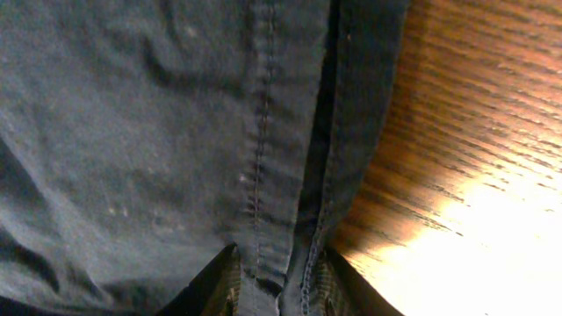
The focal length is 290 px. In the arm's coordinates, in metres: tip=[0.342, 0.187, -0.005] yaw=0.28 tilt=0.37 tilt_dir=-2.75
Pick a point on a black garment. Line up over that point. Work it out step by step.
Black garment: at (191, 109)
Going straight down, the gripper lands at: (280, 255)
Error right in the image ≈ -0.031 m
Error up in the image ≈ 0.046 m
Image right, in the arm's axes = (cos(yaw), sin(yaw)) = (cos(0.28), sin(0.28)) = (0.961, 0.276)
Image up, in the arm's axes = (-sin(yaw), cos(yaw)) = (-0.276, 0.961)
Move = error right × image right + error up × image up = -0.031 × (0.961, 0.276) + 0.046 × (-0.276, 0.961) = (-0.042, 0.036) m
New position = tip + move = (0.342, 0.187) + (-0.042, 0.036) = (0.300, 0.223) m
Distance to move = √((-0.042)² + 0.036²) = 0.055 m
Lined up before the move (within 0.02 m)? 0.055 ≥ 0.02, so no
